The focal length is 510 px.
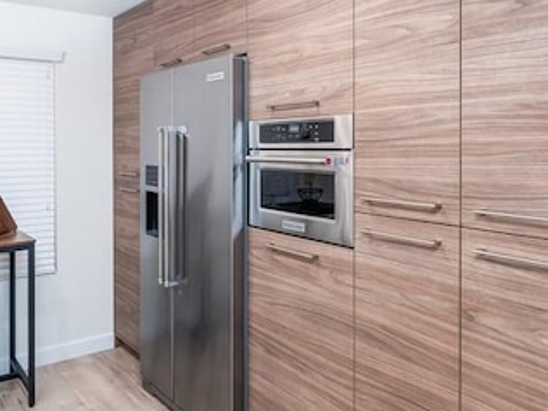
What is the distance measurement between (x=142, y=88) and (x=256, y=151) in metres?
1.06

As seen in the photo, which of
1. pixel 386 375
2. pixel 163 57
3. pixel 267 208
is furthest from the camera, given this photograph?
pixel 163 57

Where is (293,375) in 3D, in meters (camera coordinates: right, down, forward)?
(0.07, 0.71, 2.19)

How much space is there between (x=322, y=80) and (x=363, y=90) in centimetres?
21

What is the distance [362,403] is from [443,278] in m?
0.60

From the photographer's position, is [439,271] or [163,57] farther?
[163,57]

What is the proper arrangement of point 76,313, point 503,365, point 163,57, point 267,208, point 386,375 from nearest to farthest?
point 503,365
point 386,375
point 267,208
point 163,57
point 76,313

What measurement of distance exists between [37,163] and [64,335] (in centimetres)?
124

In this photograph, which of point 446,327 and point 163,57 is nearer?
point 446,327

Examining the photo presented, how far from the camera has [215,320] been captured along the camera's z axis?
2.48 meters

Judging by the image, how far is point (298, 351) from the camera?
215 centimetres

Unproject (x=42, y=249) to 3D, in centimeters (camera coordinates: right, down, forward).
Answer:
(-160, 30, 343)

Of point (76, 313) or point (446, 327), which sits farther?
point (76, 313)

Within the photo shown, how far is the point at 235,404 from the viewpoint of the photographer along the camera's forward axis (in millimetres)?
2424

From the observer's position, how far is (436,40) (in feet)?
5.25

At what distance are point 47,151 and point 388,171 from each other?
2.57 meters

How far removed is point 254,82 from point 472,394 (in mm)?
1496

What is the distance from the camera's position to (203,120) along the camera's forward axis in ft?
8.14

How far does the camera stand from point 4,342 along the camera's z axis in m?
3.30

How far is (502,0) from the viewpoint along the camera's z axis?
145 centimetres

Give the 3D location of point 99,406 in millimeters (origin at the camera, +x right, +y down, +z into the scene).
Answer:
(-1019, 1164, 2935)

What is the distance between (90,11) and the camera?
3.43m

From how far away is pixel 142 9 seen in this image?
3.24 m
